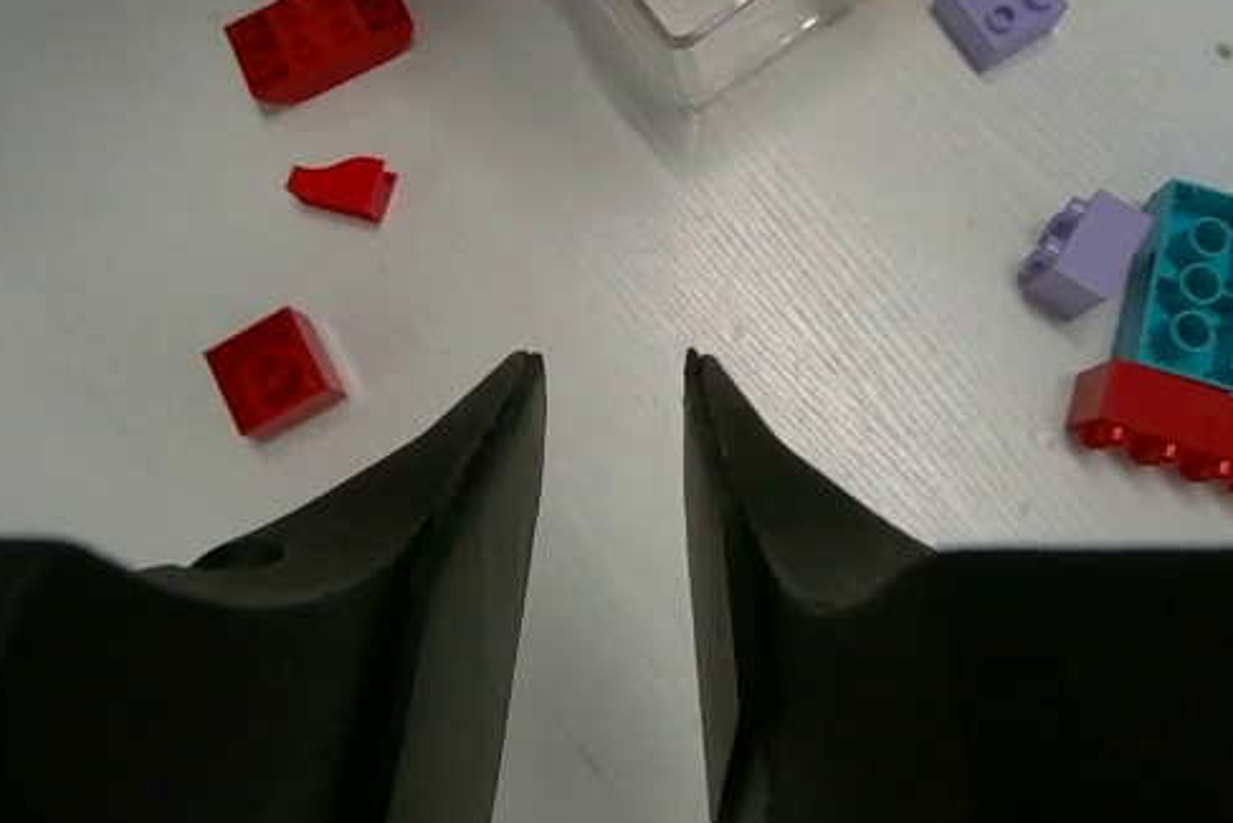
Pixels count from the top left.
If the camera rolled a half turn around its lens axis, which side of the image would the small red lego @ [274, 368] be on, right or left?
Right.
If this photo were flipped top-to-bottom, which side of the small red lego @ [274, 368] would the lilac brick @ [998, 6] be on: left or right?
Right.
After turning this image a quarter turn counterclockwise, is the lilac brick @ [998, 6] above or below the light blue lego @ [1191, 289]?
Below.
